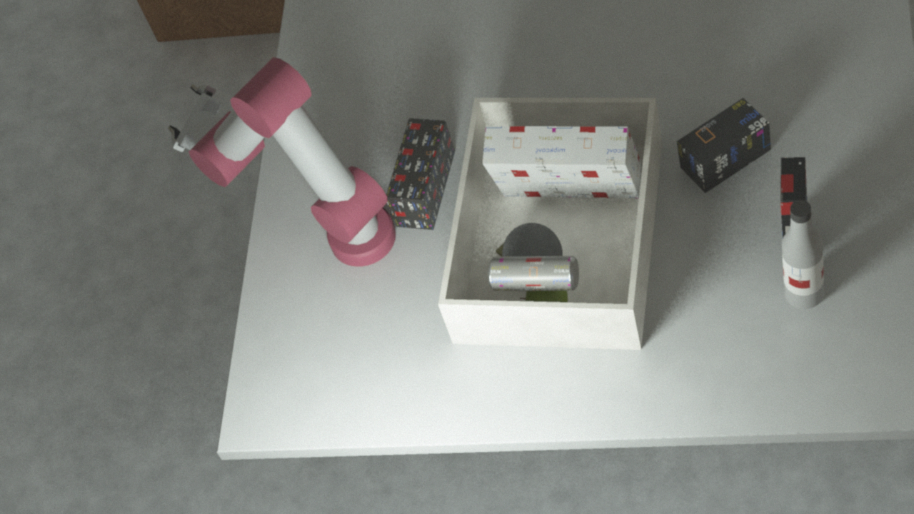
Seen from the camera, which is farther off, the box at [724, 145] or the spot at pixel [182, 387]?
Answer:
spot at pixel [182, 387]
From the camera's point of view, is the can at [533, 273] or the spot at pixel [1, 352] farther away?
Answer:
spot at pixel [1, 352]
Depth to the bottle at [802, 259], please. Give it in m. Leave out the unit.
Answer:
2.59
Give me the range from the camera to the spot at pixel [596, 183]. Give it in m. Leave out the unit.
Answer:
2.81
How far away does the spot at pixel [478, 133] sit from the point where this was shot? Give it in m. Leave out the unit.
Answer:
2.89
I need the actual distance from the box at [724, 145] to the bottle at [802, 259], not the on-screen one. Give it in m. Leave out the unit.
Answer:
0.30
